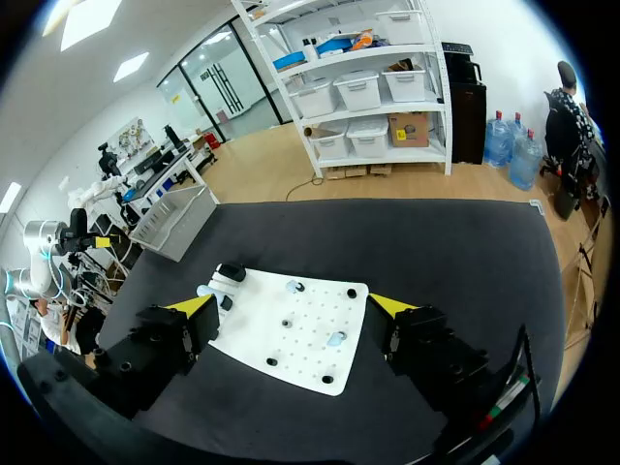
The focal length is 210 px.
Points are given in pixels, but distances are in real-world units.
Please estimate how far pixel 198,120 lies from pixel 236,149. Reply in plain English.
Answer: Straight-line distance, pixel 198,120 to pixel 236,149: 175 cm.
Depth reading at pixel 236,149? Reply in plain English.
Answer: Pixel 236,149 appears at a camera distance of 351 cm.
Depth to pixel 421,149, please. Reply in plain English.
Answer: The estimated depth of pixel 421,149 from the camera is 135 cm.
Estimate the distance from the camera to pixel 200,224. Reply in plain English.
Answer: The distance between the camera and pixel 200,224 comes out to 55 cm.
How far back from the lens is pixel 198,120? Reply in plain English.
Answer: Relative to the camera, pixel 198,120 sits at a depth of 401 cm.
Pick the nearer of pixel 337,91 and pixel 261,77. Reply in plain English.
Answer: Out of pixel 337,91 and pixel 261,77, closest to the camera is pixel 337,91.
